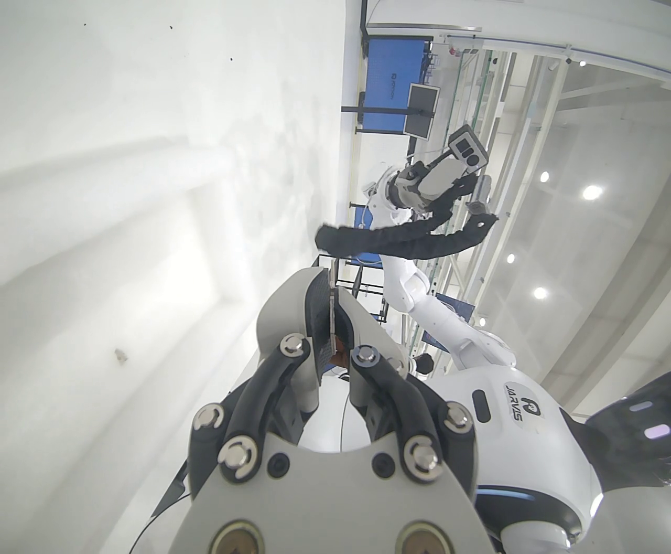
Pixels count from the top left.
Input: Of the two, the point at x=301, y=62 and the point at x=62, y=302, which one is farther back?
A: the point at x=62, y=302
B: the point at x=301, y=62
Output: B
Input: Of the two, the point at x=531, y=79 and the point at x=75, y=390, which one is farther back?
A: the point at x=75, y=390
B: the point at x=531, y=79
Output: B
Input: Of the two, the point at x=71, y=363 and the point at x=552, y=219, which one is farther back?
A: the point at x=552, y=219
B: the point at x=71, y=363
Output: A
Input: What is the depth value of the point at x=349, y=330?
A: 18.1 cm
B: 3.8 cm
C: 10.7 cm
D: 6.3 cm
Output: C
